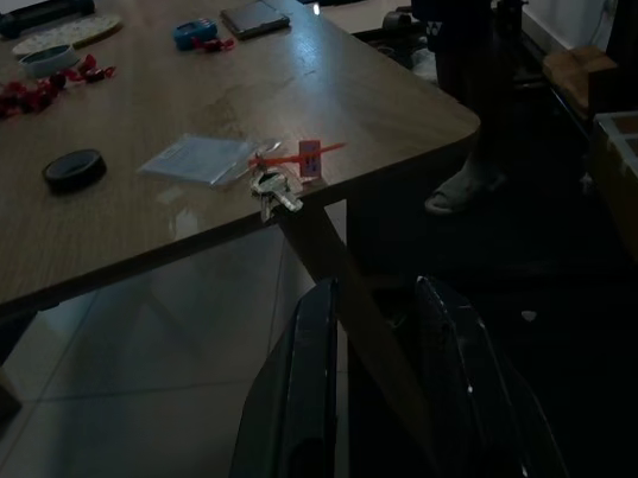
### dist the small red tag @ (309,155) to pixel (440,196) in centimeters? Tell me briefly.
Straight line: 87.5 centimetres.

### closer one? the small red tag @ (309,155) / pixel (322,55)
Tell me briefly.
The small red tag @ (309,155).

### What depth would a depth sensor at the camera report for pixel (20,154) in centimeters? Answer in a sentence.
The camera is 47.4 centimetres from pixel (20,154).

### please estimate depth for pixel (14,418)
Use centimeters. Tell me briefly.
Maybe 97.5 centimetres.

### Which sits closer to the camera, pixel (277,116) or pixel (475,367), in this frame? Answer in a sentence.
Pixel (475,367) is closer.

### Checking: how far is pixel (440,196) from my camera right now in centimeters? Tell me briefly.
117.8 centimetres from the camera.

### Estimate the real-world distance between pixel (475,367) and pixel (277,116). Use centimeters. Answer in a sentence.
They're about 37.9 centimetres apart.

